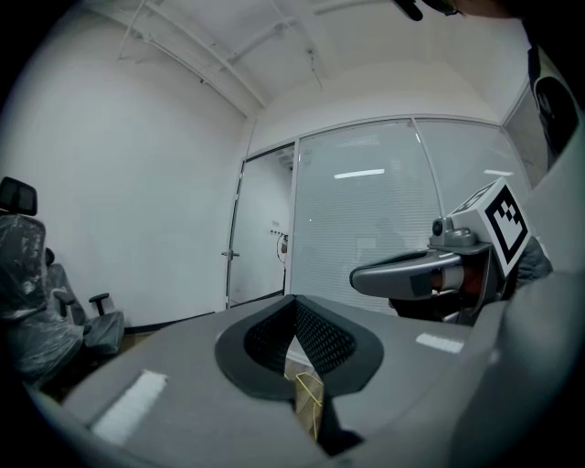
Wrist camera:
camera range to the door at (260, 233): 4.5 feet
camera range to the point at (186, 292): 3.9 feet
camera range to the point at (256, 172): 5.1 feet
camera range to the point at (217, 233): 5.1 feet
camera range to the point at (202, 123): 4.2 feet
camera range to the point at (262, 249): 4.4 feet
